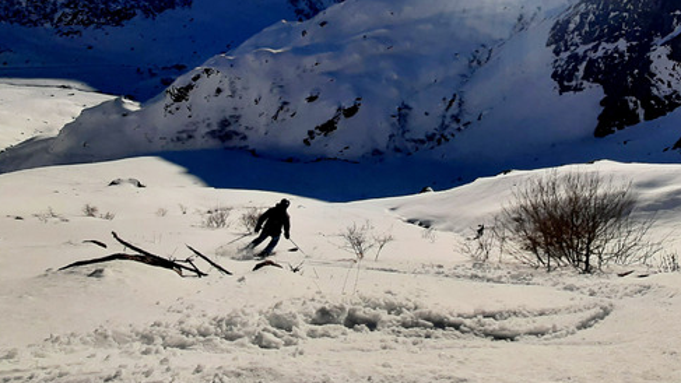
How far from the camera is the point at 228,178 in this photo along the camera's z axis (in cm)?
2591

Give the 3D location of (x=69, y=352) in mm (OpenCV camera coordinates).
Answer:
(-1031, 614, 2125)

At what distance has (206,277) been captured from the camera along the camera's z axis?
3.53 meters

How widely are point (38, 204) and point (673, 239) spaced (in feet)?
41.2

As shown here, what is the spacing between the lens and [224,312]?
2.57m

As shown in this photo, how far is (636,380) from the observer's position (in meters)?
1.73

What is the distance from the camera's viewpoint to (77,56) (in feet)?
208

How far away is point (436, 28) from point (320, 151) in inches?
480

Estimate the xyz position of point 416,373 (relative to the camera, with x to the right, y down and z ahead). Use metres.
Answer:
(0.28, 0.66, 1.83)

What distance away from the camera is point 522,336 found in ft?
7.98

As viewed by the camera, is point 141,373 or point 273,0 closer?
point 141,373

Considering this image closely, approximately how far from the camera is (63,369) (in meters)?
1.91

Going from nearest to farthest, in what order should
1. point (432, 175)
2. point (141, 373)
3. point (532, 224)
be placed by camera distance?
point (141, 373) < point (532, 224) < point (432, 175)

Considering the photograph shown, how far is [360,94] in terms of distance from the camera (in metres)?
28.8

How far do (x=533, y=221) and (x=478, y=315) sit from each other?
15.3 feet

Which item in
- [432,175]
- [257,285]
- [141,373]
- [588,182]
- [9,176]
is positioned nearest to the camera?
[141,373]

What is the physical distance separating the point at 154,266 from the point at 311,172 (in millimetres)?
23503

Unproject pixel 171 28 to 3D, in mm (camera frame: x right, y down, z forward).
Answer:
(-23046, -22755, 70418)

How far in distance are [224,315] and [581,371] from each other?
162cm

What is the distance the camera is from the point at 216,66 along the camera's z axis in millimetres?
30531

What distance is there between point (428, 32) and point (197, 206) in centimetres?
2250

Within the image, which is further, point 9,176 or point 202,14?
point 202,14
